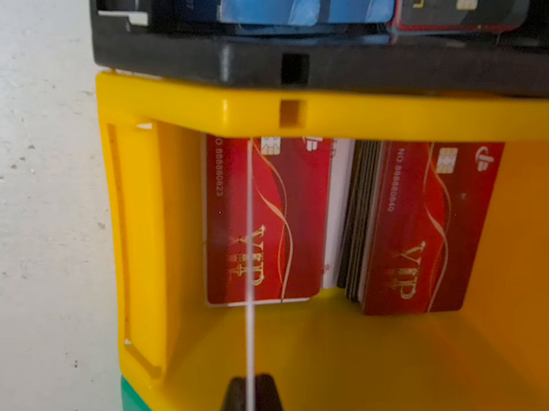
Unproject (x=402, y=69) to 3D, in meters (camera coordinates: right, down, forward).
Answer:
(0.031, -0.031, 0.094)

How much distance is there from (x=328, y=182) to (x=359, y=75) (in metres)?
0.085

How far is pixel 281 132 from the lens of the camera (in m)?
0.093

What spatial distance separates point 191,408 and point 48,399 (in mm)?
111

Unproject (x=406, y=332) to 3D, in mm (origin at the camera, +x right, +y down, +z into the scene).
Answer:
(61, 55, 190)

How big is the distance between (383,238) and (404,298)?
3.5 cm

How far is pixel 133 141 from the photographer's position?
0.124 metres

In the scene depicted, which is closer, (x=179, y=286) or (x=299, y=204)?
(x=179, y=286)

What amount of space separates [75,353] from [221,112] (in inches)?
6.64

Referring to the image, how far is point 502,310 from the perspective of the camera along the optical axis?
0.181 meters

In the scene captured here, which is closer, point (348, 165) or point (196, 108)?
point (196, 108)

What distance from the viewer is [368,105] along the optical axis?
0.313ft

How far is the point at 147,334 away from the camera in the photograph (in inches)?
6.00

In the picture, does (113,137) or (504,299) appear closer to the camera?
(113,137)

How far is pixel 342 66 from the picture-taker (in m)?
0.091

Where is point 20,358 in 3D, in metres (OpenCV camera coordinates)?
(-0.129, 0.072, 0.194)

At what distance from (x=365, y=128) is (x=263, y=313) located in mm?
120

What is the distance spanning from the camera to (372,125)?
0.097m

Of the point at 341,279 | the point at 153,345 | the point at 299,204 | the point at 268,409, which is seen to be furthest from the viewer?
the point at 341,279

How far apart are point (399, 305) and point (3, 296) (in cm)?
19.0

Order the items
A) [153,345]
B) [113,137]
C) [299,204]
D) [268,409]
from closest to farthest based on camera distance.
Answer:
[268,409] → [113,137] → [153,345] → [299,204]

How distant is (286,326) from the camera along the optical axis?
18.6 centimetres

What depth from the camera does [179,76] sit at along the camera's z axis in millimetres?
96
